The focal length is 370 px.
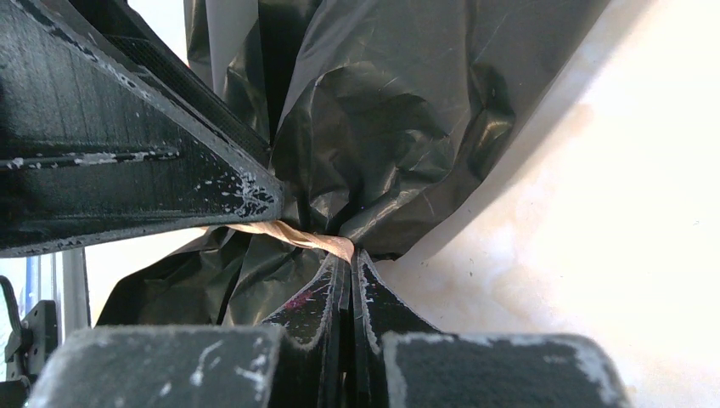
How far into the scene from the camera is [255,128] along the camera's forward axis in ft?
0.52

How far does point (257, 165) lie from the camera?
118 mm

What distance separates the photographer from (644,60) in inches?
5.85

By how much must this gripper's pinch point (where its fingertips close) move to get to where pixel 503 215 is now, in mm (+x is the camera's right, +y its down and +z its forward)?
(67, -17, 13)

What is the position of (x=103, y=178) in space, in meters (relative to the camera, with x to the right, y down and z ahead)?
(-0.071, -0.008, 0.100)

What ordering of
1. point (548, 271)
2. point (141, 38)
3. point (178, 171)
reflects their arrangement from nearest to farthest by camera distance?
point (178, 171) → point (141, 38) → point (548, 271)

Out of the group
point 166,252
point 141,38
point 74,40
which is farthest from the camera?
point 166,252

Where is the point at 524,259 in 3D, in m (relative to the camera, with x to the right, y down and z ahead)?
(0.069, 0.022, 0.153)

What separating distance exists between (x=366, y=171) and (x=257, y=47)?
0.228ft

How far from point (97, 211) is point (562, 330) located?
6.44 inches

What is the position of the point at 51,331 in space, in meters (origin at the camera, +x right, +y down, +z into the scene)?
(-0.292, 0.118, 0.342)

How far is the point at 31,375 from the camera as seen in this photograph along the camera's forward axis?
33.2 centimetres

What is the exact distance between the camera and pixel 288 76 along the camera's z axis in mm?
149

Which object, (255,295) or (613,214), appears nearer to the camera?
(613,214)

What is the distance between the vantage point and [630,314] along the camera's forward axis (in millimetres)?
130

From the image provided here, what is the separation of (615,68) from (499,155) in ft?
0.22

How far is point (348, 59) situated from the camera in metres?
0.12

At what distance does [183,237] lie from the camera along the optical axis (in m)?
0.28

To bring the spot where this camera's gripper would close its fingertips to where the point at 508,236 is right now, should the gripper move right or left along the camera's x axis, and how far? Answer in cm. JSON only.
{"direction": "right", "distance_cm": 6.8}

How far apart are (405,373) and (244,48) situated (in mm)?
156

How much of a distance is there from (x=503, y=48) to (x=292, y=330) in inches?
4.48

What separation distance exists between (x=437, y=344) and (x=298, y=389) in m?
0.02

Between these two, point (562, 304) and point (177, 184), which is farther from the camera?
point (562, 304)

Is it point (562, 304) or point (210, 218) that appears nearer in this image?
point (210, 218)

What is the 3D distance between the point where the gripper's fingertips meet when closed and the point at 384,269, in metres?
0.04

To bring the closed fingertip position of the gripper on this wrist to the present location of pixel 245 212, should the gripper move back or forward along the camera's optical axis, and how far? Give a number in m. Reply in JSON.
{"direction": "back", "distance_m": 0.031}

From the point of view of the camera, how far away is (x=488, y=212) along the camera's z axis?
6.52 inches
